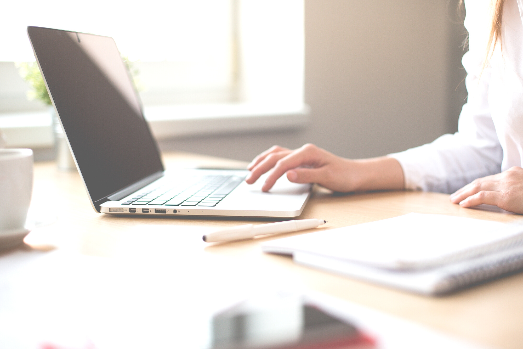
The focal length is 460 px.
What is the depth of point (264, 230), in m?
0.526
